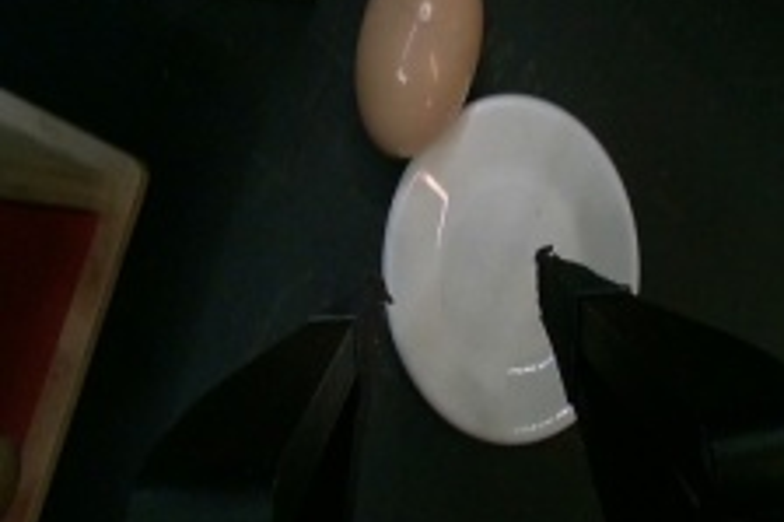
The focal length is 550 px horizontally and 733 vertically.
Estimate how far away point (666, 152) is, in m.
0.25
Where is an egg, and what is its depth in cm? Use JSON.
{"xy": [421, 40], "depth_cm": 19.1}
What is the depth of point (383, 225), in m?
0.23
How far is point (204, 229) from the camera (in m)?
0.22
